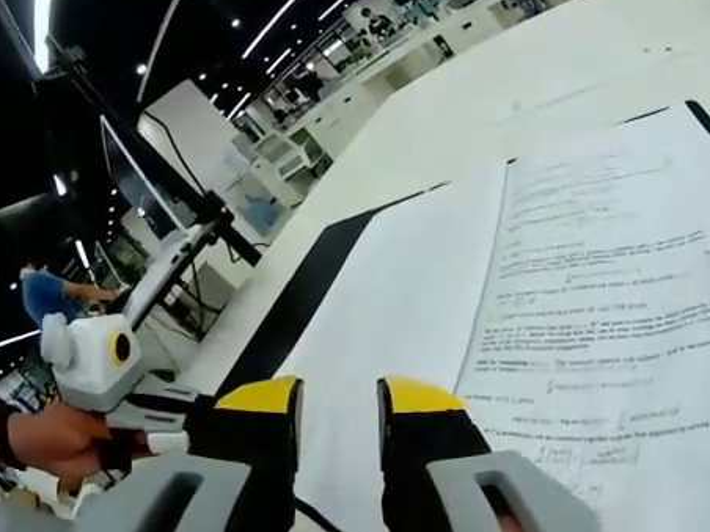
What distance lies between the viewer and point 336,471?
16.7 centimetres

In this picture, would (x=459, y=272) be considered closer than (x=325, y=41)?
Yes

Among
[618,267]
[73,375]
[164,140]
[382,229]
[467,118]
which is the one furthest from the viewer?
[164,140]

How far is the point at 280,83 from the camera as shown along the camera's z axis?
483.9cm

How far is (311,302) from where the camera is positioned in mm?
356

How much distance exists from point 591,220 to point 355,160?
22.03 inches

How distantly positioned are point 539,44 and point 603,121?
37.3 centimetres

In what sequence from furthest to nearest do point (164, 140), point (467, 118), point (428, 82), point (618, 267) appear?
point (164, 140) → point (428, 82) → point (467, 118) → point (618, 267)

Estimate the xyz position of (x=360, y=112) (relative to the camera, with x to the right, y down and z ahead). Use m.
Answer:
(0.056, -1.205, 2.417)

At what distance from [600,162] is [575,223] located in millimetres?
63

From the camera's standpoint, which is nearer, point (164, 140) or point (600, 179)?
point (600, 179)

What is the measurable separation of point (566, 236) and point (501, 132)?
212mm

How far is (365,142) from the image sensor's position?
2.416 feet

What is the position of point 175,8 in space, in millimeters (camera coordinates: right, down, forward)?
(-1759, -2536, 2189)

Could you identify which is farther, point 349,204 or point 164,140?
point 164,140

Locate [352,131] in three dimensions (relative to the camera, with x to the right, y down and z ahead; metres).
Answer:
(-0.009, -1.107, 2.576)

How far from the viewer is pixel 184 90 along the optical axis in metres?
3.97

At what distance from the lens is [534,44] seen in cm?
46.0

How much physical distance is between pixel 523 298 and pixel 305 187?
3.43m

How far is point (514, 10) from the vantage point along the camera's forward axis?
9.394 ft

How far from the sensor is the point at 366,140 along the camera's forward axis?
2.418ft

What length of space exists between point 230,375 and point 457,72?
75.4 centimetres

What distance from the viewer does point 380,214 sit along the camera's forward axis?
1.293 feet
